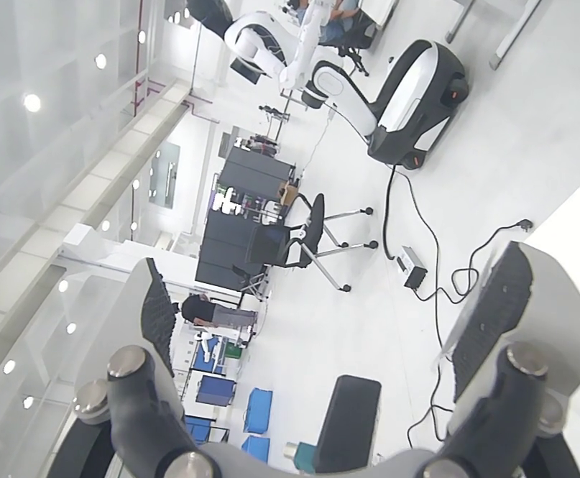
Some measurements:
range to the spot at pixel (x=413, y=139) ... 181.4 cm
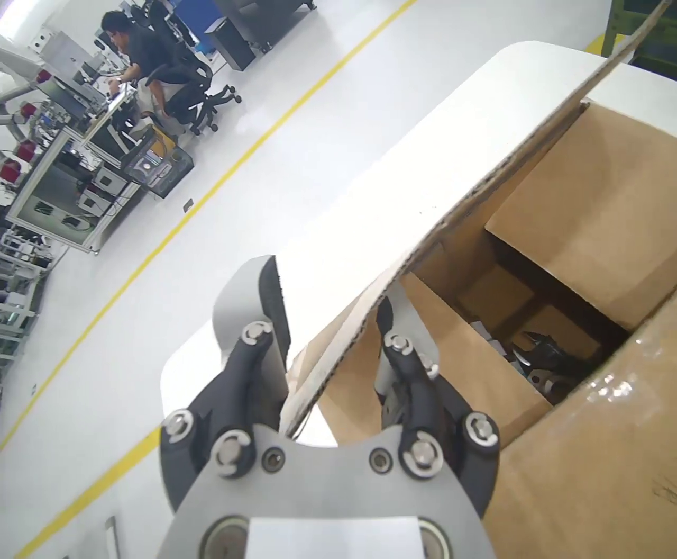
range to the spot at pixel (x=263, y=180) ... 174.3 cm
